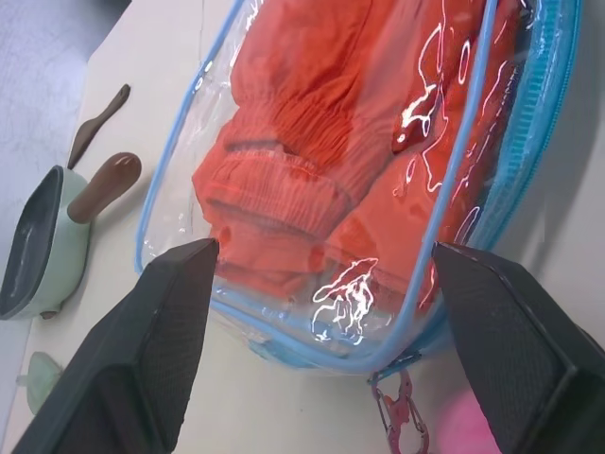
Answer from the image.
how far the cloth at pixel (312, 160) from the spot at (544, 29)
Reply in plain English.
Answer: Looks like 3.4 inches.
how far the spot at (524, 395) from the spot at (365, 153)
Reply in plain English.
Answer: Looks like 3.8 inches.
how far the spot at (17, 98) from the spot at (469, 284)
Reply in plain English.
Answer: Looks like 30.9 inches.
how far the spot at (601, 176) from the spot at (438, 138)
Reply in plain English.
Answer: Looks like 2.2 inches.
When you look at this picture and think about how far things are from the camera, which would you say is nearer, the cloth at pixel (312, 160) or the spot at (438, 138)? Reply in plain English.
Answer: The spot at (438, 138) is nearer.
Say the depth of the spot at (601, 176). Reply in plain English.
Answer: About 4.9 inches from the camera.
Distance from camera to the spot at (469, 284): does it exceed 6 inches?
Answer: no
